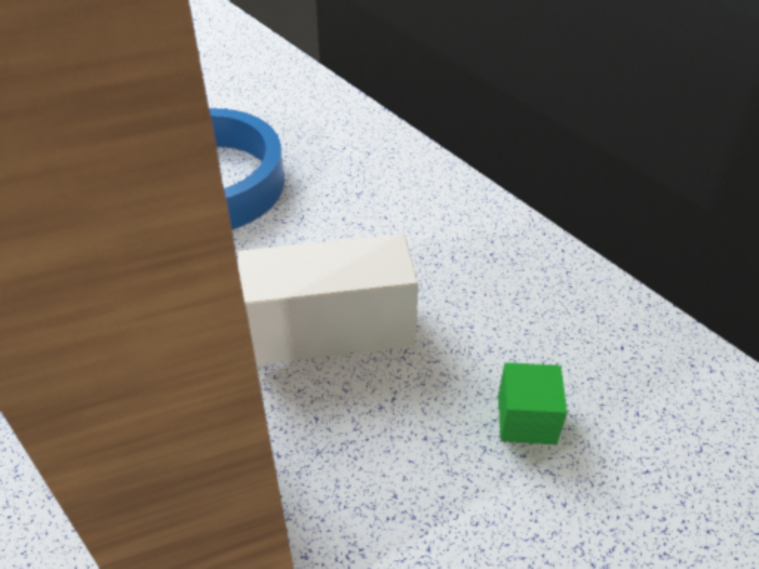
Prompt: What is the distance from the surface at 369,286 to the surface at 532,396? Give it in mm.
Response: 86

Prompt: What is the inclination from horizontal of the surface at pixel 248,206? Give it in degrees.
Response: 90

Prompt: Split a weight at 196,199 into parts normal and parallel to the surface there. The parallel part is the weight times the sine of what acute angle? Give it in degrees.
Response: 90

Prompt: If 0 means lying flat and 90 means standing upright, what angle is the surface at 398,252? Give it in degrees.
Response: 0

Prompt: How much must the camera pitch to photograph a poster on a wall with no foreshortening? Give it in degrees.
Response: 46

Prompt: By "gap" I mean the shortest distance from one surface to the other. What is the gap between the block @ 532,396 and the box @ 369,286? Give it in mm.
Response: 48

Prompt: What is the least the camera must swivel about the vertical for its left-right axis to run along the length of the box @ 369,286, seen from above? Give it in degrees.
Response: 9

